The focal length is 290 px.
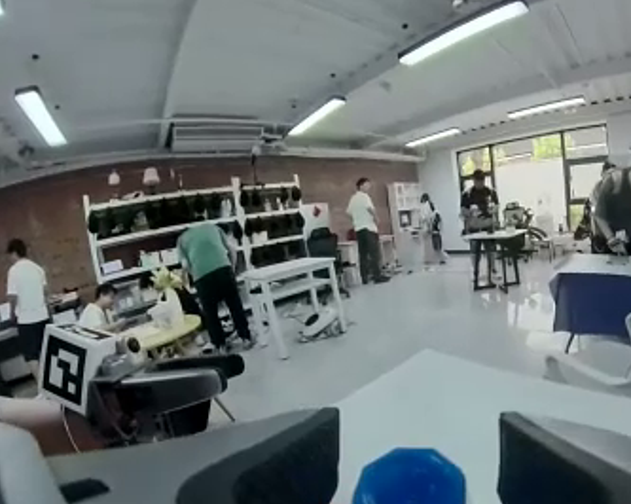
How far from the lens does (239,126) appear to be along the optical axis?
14.162ft

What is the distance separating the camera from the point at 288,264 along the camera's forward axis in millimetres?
3141

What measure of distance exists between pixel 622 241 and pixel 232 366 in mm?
2387

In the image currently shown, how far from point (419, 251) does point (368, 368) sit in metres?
3.663

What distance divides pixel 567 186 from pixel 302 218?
4.580 m

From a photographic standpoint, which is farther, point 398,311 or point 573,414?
point 398,311

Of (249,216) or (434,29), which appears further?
(249,216)

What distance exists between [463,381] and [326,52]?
3282 millimetres

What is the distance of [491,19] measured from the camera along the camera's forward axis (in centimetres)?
152.1

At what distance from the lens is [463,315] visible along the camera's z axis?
264.2 centimetres

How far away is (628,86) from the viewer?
2.252m

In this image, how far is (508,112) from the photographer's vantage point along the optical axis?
137.28 inches

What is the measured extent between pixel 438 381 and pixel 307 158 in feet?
17.376

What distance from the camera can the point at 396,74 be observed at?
3.244 metres

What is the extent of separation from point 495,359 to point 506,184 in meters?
3.843

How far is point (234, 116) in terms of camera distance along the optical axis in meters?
4.221

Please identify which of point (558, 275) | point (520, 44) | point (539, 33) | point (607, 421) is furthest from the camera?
point (520, 44)

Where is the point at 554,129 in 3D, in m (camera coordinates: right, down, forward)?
(3.833, -2.244, 3.532)

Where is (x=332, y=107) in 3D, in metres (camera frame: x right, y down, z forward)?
(0.127, -1.759, 3.385)

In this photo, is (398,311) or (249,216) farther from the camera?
(249,216)

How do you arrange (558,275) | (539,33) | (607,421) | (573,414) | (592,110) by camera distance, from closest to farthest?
(607,421) → (573,414) → (558,275) → (539,33) → (592,110)

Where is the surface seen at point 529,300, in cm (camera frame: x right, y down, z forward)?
(235.6, 53.6, 255.6)

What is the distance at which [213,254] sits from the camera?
2.964 meters
